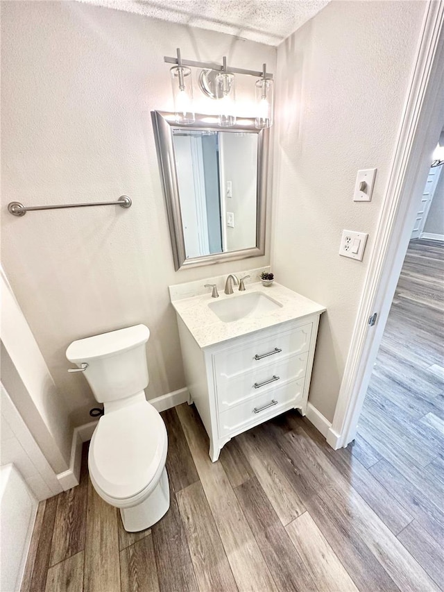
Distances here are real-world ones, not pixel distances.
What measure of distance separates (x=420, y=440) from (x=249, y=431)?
40.9 inches

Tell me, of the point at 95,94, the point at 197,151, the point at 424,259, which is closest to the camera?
the point at 95,94

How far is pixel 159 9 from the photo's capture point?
1001 mm

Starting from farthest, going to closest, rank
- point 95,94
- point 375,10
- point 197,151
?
point 197,151
point 95,94
point 375,10

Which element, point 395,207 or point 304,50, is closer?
point 395,207

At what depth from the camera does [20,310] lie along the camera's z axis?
3.83ft

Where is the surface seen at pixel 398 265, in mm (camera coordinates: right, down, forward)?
(748, -129, 1033)

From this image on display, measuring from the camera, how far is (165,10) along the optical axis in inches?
39.8

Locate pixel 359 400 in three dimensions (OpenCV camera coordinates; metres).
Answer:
(0.74, 0.57, 1.32)

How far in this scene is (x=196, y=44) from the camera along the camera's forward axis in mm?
1145

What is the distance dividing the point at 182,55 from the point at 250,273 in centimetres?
117

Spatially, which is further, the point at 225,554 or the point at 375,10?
the point at 225,554

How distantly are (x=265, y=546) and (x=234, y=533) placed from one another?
14 centimetres

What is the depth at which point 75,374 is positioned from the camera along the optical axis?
1.40m

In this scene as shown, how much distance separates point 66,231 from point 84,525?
142cm

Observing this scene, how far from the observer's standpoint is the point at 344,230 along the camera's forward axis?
113 centimetres

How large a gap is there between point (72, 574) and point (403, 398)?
2.11 meters

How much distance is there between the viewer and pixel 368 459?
1.40m

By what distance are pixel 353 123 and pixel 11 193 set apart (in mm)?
1457

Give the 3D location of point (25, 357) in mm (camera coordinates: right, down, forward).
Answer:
(-883, 274, 1095)

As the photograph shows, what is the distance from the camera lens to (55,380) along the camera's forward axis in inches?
53.8

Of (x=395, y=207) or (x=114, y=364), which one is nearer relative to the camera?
(x=395, y=207)

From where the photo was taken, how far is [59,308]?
1256 mm
